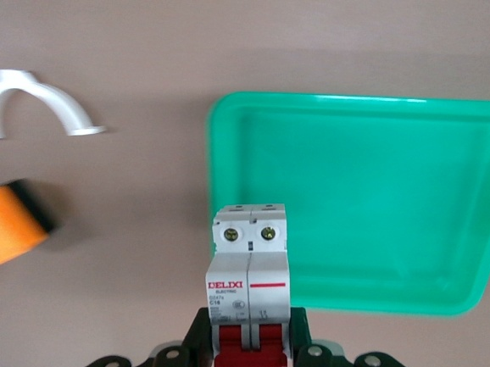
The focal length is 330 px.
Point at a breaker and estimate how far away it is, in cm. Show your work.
Position in the image: (247, 279)
Edges: (207, 288), (289, 285)
Size in the image = √((289 − 207)² + (288 − 285)²) = 82 px
True size ≈ 3.5 cm
Depth = focal length × true size / size in the image = 330 × 3.5 / 82 = 14.1 cm
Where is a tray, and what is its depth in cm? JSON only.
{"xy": [396, 188], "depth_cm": 37.7}
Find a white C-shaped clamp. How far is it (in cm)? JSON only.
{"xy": [76, 122], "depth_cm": 36.1}
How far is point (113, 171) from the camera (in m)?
0.392
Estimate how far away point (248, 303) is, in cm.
14.1
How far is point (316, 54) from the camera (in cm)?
33.0
